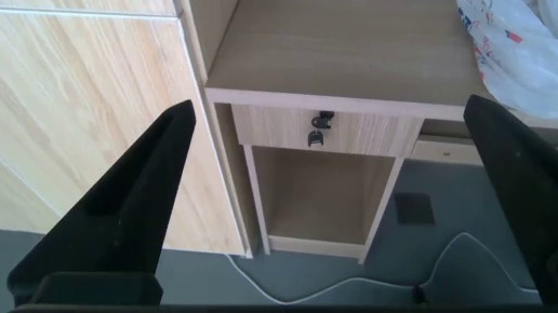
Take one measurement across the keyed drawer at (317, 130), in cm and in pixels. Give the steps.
True span: about 29.2 cm
Edge pixels: (236, 125), (416, 137)
Span in the image = sqrt((416 - 236)^2 + (137 - 125)^2) = 180 px
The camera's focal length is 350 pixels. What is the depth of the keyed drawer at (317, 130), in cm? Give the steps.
Depth = focal length * true span / span in the image = 350 * 29.2 / 180 = 56.8 cm
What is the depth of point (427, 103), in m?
0.486
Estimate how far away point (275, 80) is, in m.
0.514
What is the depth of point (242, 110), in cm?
54.7
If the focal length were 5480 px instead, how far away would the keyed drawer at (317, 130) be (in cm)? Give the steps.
Depth = focal length * true span / span in the image = 5480 * 29.2 / 180 = 889.0 cm
